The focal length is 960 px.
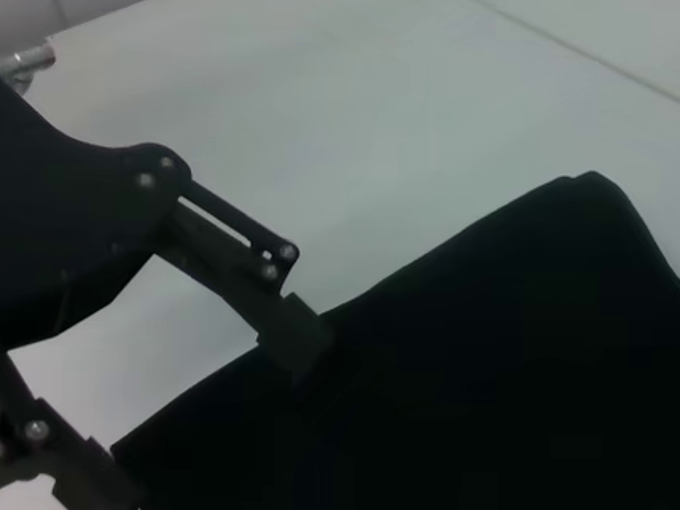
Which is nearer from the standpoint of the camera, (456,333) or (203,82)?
(456,333)

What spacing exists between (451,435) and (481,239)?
0.308 feet

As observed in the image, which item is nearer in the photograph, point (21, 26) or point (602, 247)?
point (602, 247)

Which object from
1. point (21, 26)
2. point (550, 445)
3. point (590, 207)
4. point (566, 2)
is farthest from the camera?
point (21, 26)

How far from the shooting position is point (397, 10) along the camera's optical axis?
623mm

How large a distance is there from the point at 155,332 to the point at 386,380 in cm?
11.5

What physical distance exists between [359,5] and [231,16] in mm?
90

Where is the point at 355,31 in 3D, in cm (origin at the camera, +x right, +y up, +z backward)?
(1.0, 14.2, -61.3)

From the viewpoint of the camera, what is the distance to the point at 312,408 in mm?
363

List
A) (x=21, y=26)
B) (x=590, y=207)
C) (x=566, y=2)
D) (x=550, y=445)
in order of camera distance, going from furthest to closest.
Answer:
(x=21, y=26), (x=566, y=2), (x=590, y=207), (x=550, y=445)

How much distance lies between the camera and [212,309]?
1.408 feet

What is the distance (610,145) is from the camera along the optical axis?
1.516 feet

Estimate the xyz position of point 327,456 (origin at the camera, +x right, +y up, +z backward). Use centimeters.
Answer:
(-0.4, -7.2, -34.9)

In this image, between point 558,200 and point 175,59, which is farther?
point 175,59

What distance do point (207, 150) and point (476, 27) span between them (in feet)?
0.594

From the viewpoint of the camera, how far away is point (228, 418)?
36.3cm

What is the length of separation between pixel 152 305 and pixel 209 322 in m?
0.034

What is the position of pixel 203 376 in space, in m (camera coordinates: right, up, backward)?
(-0.055, -0.049, -0.398)

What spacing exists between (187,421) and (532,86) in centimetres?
27.0

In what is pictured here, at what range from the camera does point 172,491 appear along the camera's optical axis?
1.141 ft

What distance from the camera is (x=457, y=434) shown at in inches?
13.66

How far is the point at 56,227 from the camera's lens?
23.3 centimetres

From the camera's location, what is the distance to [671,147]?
0.451 metres
